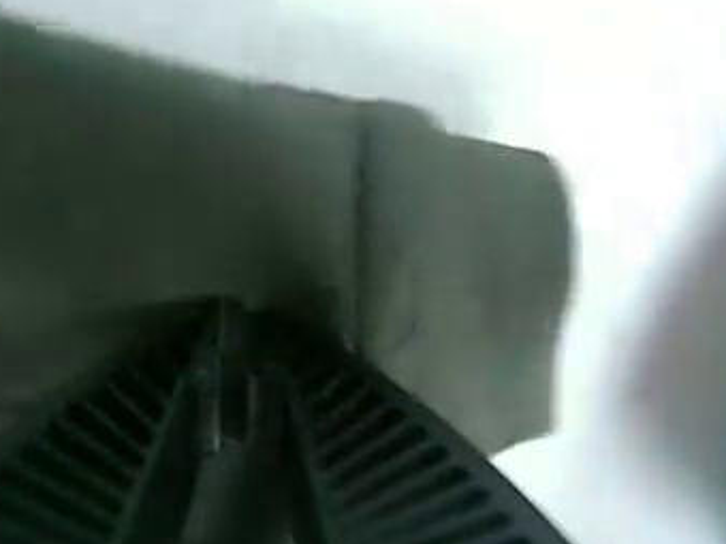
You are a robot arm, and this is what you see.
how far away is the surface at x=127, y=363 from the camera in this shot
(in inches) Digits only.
4.6
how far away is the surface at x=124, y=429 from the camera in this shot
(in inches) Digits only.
4.2
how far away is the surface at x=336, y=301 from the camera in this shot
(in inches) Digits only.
5.2
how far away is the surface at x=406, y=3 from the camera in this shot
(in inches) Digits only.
4.9
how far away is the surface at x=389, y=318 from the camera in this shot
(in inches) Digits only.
5.3
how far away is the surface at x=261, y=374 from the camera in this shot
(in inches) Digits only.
5.0
